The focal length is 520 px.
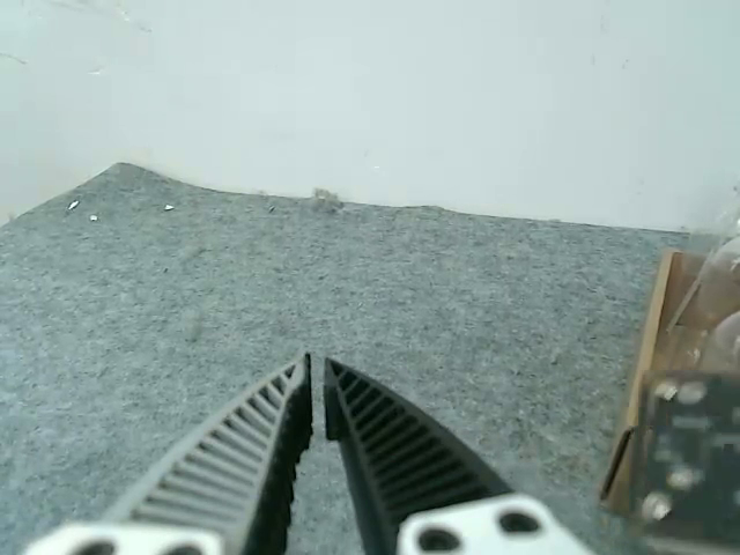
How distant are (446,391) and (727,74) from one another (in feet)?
1.180

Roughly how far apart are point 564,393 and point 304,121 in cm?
39.4

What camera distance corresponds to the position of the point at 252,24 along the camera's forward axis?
528 mm

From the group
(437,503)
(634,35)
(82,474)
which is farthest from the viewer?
(634,35)

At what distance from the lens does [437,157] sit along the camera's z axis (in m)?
0.553

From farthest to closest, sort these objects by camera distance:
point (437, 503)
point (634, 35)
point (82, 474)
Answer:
point (634, 35) > point (82, 474) > point (437, 503)

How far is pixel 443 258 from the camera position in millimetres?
472

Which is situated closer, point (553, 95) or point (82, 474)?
point (82, 474)

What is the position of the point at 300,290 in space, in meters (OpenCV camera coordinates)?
(-0.057, 0.007, 0.438)

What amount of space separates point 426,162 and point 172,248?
273 millimetres

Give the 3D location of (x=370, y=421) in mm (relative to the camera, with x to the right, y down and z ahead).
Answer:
(1, 28, 104)

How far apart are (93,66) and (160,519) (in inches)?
26.16

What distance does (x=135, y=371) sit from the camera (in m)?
0.369

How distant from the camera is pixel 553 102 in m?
0.488

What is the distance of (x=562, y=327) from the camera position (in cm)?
39.4

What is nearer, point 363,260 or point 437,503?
point 437,503

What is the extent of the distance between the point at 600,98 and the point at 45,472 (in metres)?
0.514

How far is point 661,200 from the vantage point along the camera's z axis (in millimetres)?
508

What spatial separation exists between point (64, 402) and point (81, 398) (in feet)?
0.035

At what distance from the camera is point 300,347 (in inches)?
15.02

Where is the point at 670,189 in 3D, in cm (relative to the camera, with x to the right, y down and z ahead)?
(28.8, -8.9, 50.0)

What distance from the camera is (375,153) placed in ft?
1.876

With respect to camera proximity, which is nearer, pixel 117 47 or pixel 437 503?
pixel 437 503
